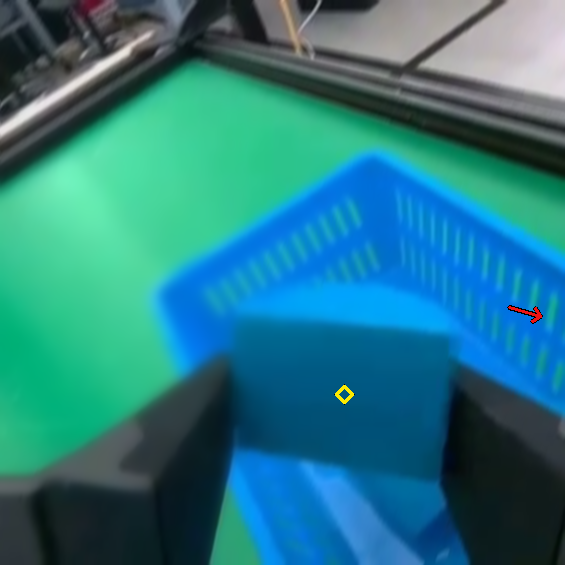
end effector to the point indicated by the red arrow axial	0.05 m
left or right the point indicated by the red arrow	right
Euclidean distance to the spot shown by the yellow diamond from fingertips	0.02 m
